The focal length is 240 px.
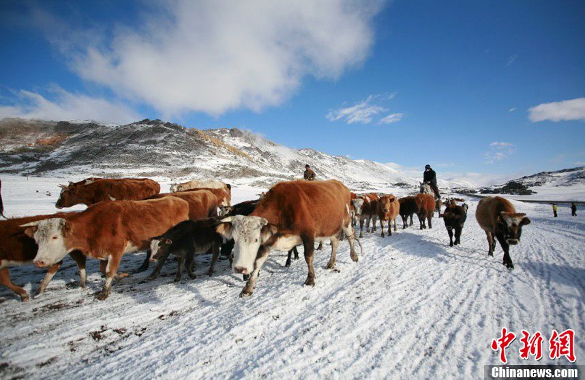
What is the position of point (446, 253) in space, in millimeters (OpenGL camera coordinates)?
(4759, -1963, -7340)

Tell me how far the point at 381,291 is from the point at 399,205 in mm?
8518

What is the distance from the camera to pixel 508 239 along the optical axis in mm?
5812

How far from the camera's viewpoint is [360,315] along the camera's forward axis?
375 cm

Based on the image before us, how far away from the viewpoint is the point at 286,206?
477 centimetres

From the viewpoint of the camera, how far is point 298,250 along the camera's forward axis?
8.70 m

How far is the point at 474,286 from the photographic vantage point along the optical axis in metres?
4.78

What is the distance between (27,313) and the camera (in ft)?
13.1

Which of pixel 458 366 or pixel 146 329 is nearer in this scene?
pixel 458 366

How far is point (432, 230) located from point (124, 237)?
12462 millimetres

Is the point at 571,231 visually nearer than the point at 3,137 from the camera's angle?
Yes

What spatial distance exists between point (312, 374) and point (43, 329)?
4064 millimetres

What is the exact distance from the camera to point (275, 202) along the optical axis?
4.82m

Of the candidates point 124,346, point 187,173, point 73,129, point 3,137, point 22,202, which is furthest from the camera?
point 73,129

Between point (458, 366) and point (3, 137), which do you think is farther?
point (3, 137)

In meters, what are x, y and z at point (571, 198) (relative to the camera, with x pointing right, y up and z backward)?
(43.31, -1.38, -36.88)

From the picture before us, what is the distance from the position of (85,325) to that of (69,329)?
182 mm

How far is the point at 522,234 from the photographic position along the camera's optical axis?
1077 cm

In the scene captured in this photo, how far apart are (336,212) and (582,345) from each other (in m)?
4.01

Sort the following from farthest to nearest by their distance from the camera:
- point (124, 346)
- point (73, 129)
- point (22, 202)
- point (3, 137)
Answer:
point (73, 129)
point (3, 137)
point (22, 202)
point (124, 346)

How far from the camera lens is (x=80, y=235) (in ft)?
15.2

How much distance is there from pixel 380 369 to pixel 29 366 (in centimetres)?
418

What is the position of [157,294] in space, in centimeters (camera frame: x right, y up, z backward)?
(-267, -207, -470)
